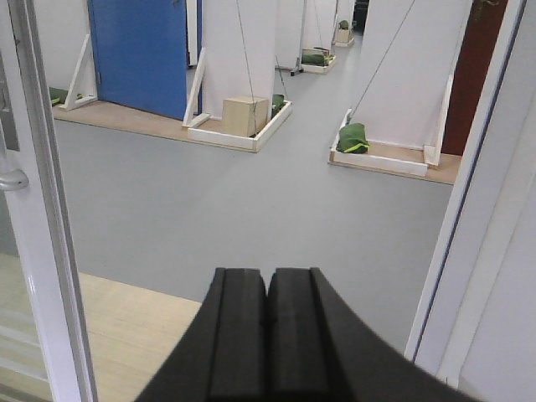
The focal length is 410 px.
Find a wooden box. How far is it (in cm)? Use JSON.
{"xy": [244, 115], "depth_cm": 293.1}
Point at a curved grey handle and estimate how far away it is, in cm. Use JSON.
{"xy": [13, 180], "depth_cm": 66.0}
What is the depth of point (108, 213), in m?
2.056
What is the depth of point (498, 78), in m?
0.426
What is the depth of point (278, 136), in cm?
328.4
